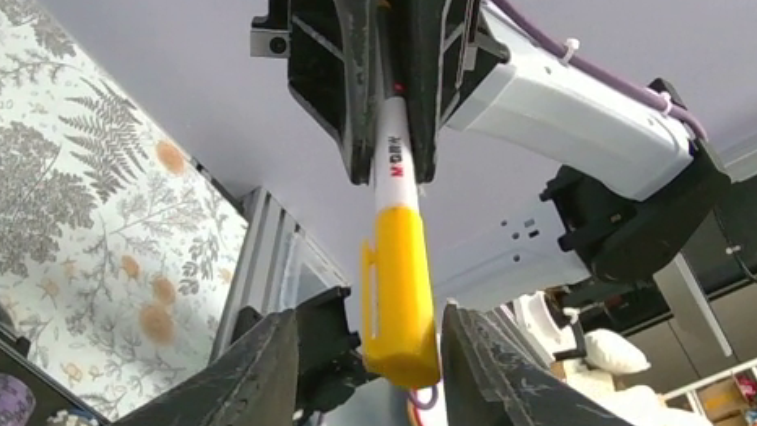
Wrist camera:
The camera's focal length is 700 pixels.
> Would you mind estimating how wide the yellow cap is?
1.4 centimeters or so.
> Report the depth value at the yellow cap.
Estimated at 13.2 centimeters.
